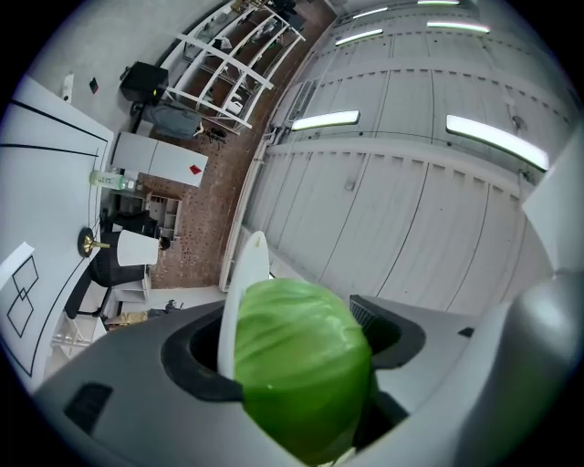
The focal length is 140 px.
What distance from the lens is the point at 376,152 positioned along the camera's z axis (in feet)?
4.781

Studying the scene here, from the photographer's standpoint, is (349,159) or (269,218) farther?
(269,218)

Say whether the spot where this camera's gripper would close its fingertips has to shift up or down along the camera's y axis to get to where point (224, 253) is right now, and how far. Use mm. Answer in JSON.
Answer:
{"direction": "down", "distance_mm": 497}

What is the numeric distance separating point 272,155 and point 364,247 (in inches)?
114.66

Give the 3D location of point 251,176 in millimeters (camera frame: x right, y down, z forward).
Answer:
(-922, -1222, 2817)

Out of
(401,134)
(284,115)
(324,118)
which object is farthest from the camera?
(284,115)

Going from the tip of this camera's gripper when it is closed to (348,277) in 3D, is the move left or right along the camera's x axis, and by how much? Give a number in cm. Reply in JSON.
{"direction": "right", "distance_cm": 66.3}

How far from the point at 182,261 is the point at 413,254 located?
4.206 metres

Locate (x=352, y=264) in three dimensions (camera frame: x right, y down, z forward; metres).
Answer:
(0.717, 0.385, 1.590)

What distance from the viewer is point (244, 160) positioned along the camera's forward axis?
2.879 m

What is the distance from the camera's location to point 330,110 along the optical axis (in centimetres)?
204.1

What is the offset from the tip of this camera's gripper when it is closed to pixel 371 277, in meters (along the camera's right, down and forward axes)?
(0.879, 0.462, 1.302)

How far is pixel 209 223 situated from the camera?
291.2cm

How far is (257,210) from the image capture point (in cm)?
315.8

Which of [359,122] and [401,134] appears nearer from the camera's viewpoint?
[401,134]

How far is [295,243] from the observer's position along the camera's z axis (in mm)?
2257

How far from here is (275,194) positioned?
2788 mm

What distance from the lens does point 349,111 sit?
136.6 centimetres

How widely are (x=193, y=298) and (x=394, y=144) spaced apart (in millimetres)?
4779

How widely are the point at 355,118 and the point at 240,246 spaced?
3.542m

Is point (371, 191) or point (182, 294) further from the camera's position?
point (182, 294)

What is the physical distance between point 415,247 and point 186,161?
3236mm

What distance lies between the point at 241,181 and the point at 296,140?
61.54 inches

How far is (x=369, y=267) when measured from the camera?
4.762 feet

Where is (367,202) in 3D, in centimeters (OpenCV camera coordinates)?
(89.2, -36.0, 154.7)

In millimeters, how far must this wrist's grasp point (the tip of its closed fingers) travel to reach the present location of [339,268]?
1736

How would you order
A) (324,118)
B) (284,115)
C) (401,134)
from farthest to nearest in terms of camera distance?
(284,115) > (324,118) > (401,134)
